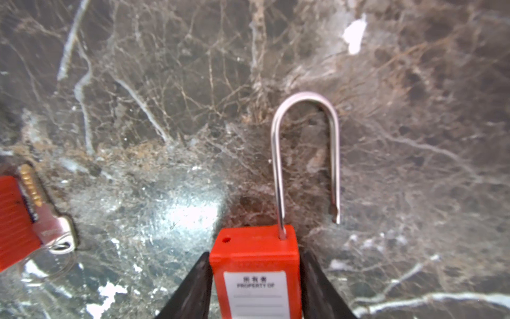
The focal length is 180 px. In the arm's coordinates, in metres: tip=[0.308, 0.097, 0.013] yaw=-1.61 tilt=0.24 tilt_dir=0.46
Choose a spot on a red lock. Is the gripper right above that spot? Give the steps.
Red lock: at (255, 276)
Where the gripper would land: (251, 262)
Error right in the image ≈ 0.003 m
Error up in the image ≈ 0.007 m, after correcting for the viewing angle (in raw pixels, the point is below the landing spot)
Image right, in the arm's axes = (cos(yaw), sin(yaw)) = (cos(-1.61), sin(-1.61)) = (-0.039, -0.999)
Image up, in the arm's axes = (-sin(yaw), cos(yaw)) = (0.999, -0.039)
Move = error right * image right + error up * image up = 0.003 * (-0.039, -0.999) + 0.007 * (0.999, -0.039) = (0.007, -0.003) m
New position = tip + move = (0.308, 0.097) + (0.007, -0.003) = (0.315, 0.094) m
Distance to move = sqrt(0.007^2 + (-0.003)^2) = 0.008 m
Lined up (within 0.02 m)? 0.008 < 0.02, so yes
